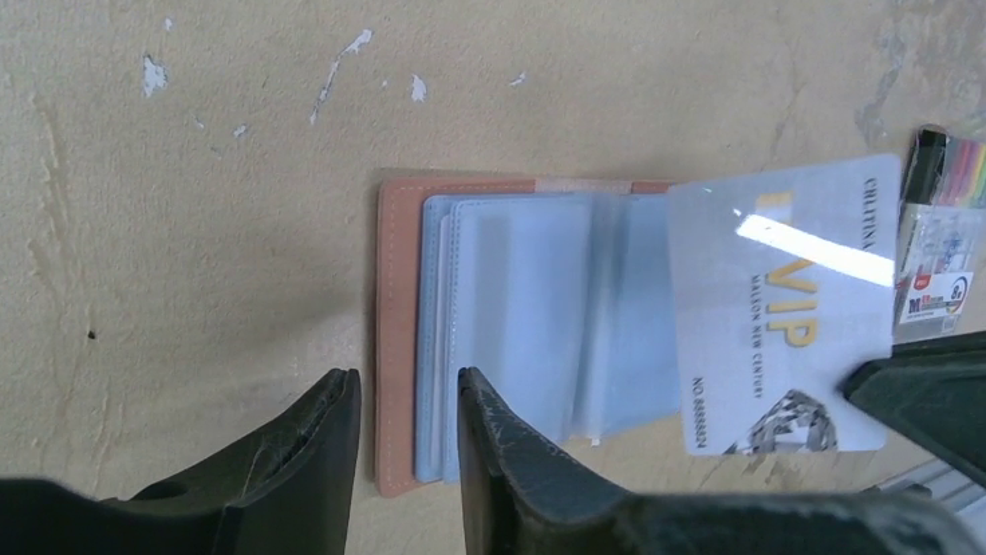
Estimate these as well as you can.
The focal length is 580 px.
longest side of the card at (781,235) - 8.1 centimetres
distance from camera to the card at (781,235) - 15.6 centimetres
